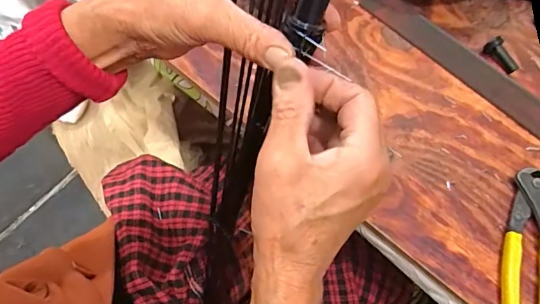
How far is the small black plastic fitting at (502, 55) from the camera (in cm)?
42.3
